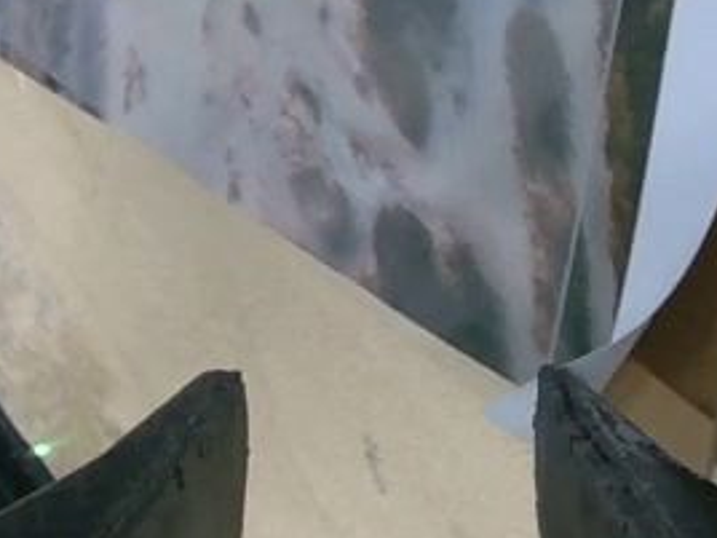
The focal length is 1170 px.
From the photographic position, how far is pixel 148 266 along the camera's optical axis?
0.276m

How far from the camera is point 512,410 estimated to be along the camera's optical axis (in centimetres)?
18.7

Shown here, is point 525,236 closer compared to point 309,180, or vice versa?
point 525,236

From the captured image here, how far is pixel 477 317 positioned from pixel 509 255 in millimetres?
15

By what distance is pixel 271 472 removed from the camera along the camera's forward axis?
26.3 cm

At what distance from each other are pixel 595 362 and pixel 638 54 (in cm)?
4.7

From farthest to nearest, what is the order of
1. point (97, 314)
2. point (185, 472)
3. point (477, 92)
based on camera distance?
point (97, 314), point (477, 92), point (185, 472)

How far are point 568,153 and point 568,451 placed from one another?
0.180 ft

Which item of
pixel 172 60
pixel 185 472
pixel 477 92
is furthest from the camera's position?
pixel 172 60

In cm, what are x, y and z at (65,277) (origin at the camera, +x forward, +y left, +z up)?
(31.8, 7.9, -0.2)

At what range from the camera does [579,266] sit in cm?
16.0

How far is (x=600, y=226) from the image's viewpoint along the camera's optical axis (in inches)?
6.08

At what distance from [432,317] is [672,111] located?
0.065 m

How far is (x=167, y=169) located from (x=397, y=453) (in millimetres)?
81

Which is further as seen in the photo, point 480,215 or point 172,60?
point 172,60

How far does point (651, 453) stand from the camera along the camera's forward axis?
0.110 meters

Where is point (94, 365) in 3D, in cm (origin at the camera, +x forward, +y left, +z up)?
(32.3, 7.2, -2.6)

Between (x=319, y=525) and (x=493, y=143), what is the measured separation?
11.9 cm

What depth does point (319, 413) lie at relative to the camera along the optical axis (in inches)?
9.35

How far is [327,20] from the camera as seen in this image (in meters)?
0.187

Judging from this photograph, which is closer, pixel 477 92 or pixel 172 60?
pixel 477 92

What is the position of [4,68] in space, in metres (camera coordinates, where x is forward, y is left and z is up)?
(0.305, 0.093, 0.053)

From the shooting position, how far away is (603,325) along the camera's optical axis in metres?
0.161
